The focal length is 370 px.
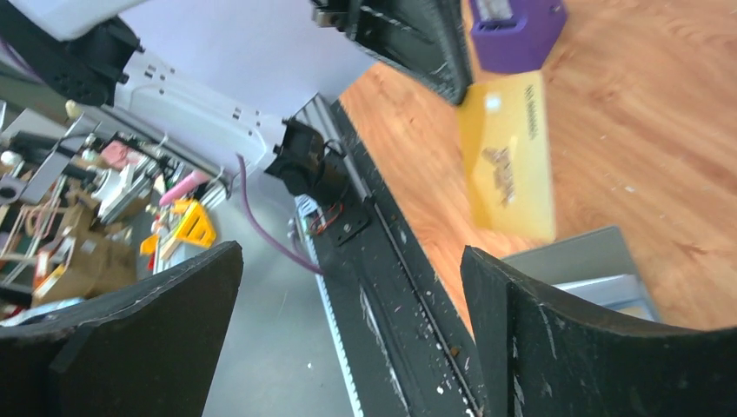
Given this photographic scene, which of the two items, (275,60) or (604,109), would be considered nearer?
(604,109)

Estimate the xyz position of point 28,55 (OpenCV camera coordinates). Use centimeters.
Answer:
(-32.7, -14.7, 35.9)

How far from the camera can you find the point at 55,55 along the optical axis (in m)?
0.36

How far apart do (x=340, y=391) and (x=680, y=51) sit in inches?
21.11

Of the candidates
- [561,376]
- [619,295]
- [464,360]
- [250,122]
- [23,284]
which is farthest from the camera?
[23,284]

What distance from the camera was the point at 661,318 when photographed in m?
0.30

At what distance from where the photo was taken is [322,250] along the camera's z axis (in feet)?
1.92

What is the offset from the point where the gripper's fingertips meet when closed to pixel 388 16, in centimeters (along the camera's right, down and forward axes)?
(2.0, -12.8, 6.5)

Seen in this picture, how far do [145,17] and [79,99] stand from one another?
0.31 m

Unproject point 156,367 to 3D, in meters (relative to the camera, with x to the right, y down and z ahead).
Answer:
(-0.051, 0.039, 0.090)

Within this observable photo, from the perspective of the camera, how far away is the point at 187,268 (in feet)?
0.37

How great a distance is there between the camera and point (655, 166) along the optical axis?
357 mm

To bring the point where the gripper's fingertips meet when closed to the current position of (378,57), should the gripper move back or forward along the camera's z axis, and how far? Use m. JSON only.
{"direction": "forward", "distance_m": 0.078}

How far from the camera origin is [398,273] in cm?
48.2

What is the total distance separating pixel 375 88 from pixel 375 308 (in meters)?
0.42

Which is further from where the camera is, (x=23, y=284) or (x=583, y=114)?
(x=23, y=284)

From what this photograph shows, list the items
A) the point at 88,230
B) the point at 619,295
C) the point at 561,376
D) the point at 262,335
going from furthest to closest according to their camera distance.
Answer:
1. the point at 88,230
2. the point at 262,335
3. the point at 619,295
4. the point at 561,376

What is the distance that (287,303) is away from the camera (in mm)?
577

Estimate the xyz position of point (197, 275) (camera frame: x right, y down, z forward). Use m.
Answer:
(-0.050, 0.021, 0.111)

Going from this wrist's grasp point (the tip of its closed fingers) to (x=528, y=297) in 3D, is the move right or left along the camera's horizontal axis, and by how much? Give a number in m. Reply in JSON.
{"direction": "right", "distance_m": 0.045}

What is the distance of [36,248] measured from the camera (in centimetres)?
362.3

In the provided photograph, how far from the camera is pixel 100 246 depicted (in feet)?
10.27

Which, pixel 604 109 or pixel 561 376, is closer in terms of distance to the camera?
pixel 561 376

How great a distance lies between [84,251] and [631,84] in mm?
3619

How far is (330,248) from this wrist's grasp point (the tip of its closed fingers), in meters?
0.43

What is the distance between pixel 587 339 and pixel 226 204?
34.09 inches
